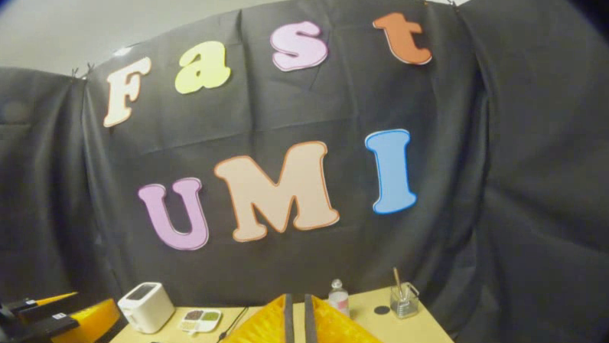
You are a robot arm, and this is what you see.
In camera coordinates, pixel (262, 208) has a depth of 79 centimetres.
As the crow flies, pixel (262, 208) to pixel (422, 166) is 58 centimetres.
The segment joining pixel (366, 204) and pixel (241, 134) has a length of 49 centimetres.
